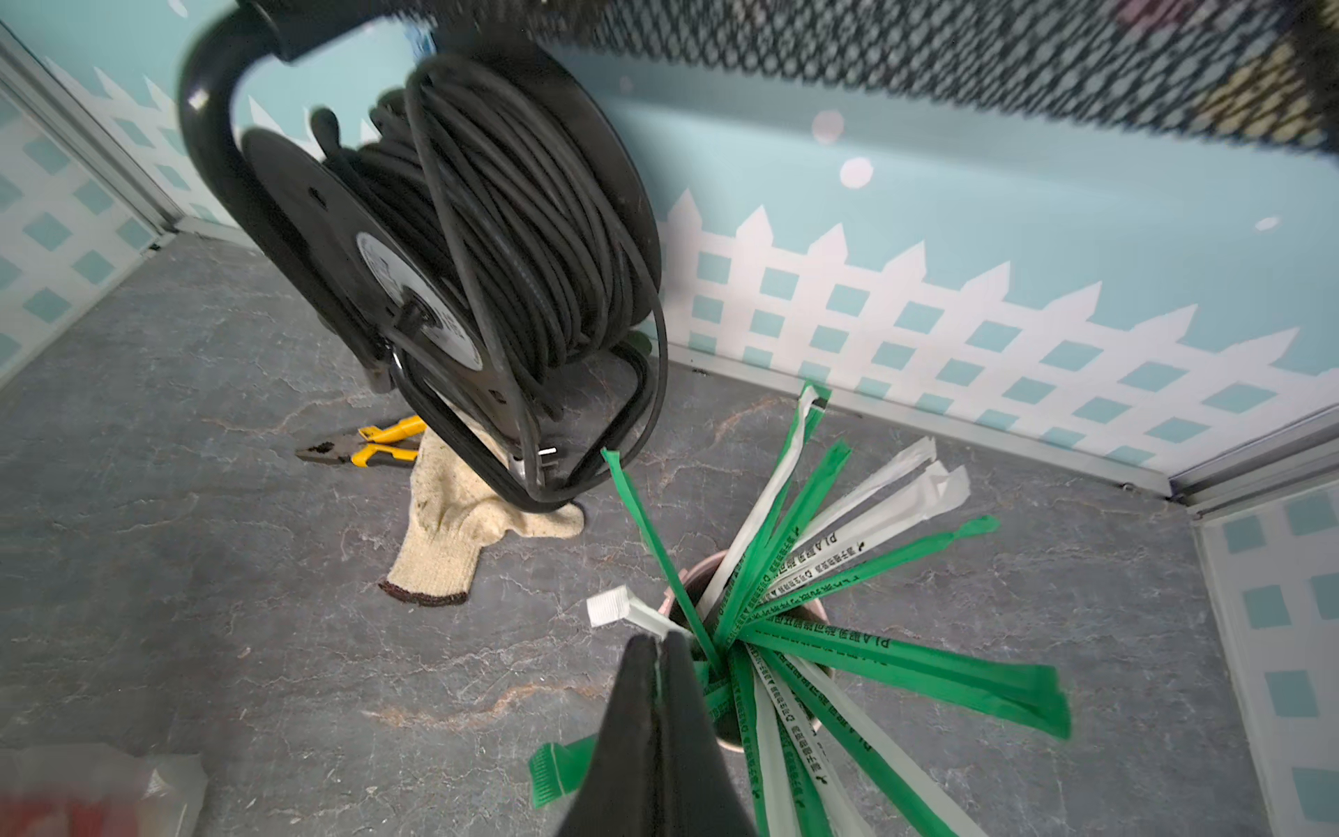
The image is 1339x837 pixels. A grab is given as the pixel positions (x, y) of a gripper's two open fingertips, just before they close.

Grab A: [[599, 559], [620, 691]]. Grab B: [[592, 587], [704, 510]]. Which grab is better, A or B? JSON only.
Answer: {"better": "A", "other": "finger_hits_object"}

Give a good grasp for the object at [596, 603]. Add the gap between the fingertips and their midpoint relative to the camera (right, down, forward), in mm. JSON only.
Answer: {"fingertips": [[614, 575], [631, 663]], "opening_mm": 33, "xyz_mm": [-15, 84, 199]}

